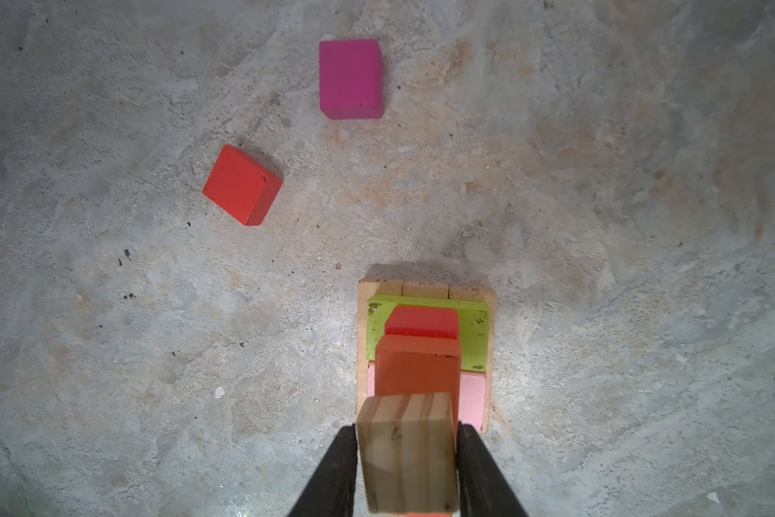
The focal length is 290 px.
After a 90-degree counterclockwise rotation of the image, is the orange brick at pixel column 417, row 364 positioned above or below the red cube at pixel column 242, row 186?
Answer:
Above
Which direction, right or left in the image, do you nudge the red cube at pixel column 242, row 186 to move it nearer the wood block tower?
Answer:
Right
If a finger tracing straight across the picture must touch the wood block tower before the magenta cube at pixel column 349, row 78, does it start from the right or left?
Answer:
Right
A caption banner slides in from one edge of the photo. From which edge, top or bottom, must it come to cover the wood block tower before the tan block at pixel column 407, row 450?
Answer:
Top
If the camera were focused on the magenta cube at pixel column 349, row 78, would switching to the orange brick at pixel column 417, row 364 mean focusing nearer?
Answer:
Yes
